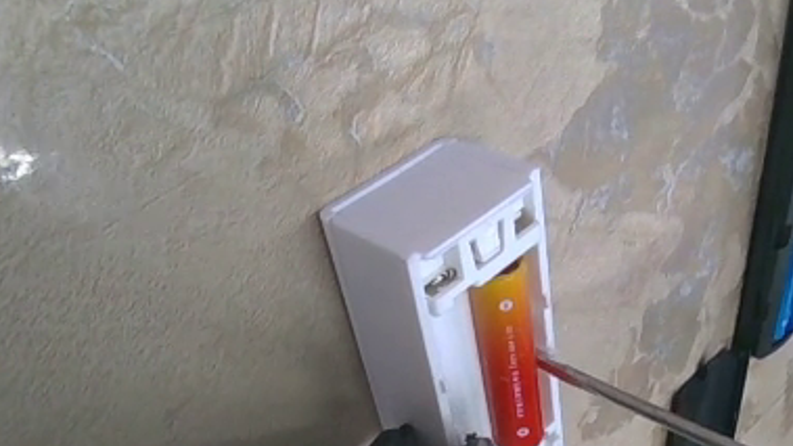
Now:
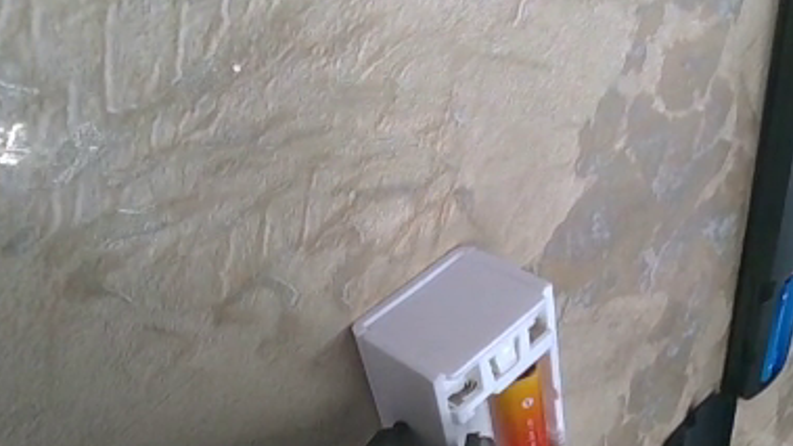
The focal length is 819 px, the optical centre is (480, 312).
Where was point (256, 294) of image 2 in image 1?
[259, 99]
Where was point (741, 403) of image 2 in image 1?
[753, 363]
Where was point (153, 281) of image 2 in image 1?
[148, 51]
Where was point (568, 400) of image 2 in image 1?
[572, 318]
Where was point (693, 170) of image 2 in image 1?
[713, 86]
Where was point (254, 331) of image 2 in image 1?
[255, 144]
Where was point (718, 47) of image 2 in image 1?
out of view
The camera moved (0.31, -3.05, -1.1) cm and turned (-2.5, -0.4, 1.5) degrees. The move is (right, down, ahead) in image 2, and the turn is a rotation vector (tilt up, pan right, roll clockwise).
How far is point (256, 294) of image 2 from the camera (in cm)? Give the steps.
In image 1: (259, 99)
Lens distortion: small
Without the rotation = (259, 99) rotated by (2.5, 0.4, -1.5) degrees = (256, 67)
Parallax in y = 67 − 294 = -227 px
Pixels from centre = 67 − 312 = -245 px
Depth = (focal length × move down − pixels from centre × move ahead) / parallax = (819 × (-3.05) − (-245) × (-1.1)) / (-227) = (-2497.95 − 269.5) / (-227) = -2767.45 / (-227) = 12.2 cm
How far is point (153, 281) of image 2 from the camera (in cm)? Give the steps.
In image 1: (148, 51)
Lens distortion: small
Without the rotation = (148, 51) rotated by (2.5, 0.4, -1.5) degrees = (143, 21)
Parallax in y = 21 − 281 = -260 px
Pixels from centre = 21 − 312 = -291 px
Depth = (focal length × move down − pixels from centre × move ahead) / parallax = (819 × (-3.05) − (-291) × (-1.1)) / (-260) = (-2497.95 − 320.1) / (-260) = -2818.05 / (-260) = 10.8 cm
